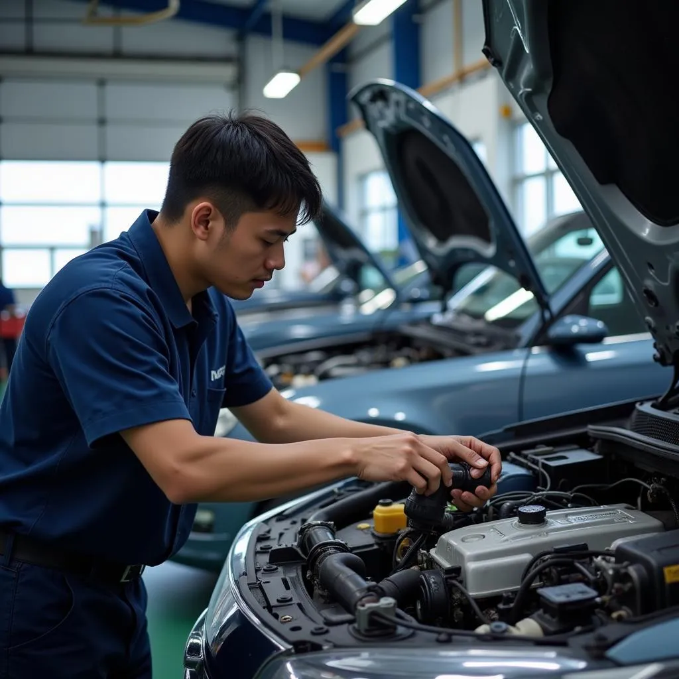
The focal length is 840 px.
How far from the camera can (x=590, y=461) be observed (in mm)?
2129

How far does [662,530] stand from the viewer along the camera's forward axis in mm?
1776

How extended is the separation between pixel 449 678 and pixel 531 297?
2.73 meters

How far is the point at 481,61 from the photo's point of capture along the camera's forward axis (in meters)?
10.9

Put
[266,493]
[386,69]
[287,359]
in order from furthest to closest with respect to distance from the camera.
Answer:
1. [386,69]
2. [287,359]
3. [266,493]

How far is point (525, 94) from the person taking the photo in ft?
6.56

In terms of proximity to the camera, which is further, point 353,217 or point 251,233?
point 353,217

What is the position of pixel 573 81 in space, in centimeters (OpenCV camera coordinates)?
(54, -59, 192)

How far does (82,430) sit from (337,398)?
1743 millimetres

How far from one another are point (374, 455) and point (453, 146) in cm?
206

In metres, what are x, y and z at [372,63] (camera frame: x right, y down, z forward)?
(0.60, -5.05, 15.29)

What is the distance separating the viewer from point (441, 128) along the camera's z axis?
3342 mm

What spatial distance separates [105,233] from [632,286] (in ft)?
46.9

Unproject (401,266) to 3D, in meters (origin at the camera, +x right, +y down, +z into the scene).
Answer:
(0.74, -0.86, 9.92)

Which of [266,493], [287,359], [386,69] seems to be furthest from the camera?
[386,69]

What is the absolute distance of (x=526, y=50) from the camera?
1916 mm

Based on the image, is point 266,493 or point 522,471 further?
point 522,471

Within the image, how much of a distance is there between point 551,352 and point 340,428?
1.49m

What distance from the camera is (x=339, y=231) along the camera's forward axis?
6293 millimetres

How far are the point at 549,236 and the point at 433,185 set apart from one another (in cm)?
64

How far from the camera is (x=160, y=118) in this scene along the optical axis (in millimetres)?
15977

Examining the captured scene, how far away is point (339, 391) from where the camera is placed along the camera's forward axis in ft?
10.8

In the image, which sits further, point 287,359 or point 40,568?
point 287,359
